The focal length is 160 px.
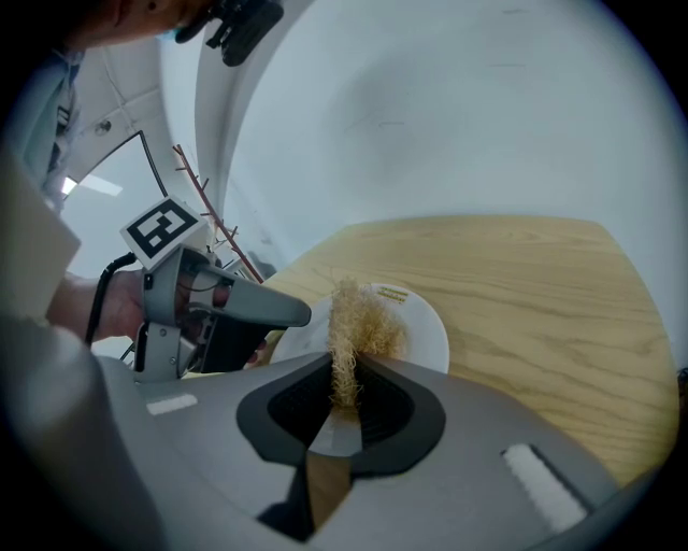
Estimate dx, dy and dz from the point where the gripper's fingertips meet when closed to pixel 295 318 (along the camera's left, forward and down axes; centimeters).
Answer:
(4.2, 4.1, -1.0)

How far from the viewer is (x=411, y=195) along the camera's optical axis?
1.031 feet

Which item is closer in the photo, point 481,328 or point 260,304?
point 481,328

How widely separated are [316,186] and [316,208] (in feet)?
0.276

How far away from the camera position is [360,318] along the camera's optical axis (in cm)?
11.0

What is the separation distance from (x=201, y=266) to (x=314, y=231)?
57.4cm

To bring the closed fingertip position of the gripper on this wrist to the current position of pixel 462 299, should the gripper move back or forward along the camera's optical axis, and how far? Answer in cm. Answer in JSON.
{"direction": "forward", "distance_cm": 2.2}

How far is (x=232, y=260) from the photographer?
1.419 metres

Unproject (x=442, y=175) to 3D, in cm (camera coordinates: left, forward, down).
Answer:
(-17.6, 24.6, -17.7)

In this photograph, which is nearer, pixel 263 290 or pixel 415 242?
pixel 263 290

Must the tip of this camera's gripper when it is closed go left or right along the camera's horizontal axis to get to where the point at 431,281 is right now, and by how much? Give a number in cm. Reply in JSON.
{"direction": "right", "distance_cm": 10.0}

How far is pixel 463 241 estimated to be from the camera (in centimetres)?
19.7

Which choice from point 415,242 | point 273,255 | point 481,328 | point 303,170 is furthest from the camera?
point 273,255

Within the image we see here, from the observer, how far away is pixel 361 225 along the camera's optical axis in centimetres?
45.4

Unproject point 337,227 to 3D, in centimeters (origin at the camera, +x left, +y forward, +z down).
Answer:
(3.2, 54.7, -15.6)

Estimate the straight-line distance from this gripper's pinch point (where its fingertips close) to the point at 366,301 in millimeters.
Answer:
39

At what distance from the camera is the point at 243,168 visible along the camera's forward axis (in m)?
0.695

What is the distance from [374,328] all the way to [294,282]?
9.39 inches

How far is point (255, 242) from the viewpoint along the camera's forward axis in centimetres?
148.3

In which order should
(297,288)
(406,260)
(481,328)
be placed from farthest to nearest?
(297,288) → (406,260) → (481,328)

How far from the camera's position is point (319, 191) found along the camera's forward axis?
0.481 m

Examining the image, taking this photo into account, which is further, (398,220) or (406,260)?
(398,220)

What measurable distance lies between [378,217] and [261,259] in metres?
1.715

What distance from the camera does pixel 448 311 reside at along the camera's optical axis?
0.415 feet

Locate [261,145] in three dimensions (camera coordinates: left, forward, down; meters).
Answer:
(0.330, 0.497, -0.497)

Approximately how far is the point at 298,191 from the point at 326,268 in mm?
404

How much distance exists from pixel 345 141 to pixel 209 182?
56.14 inches
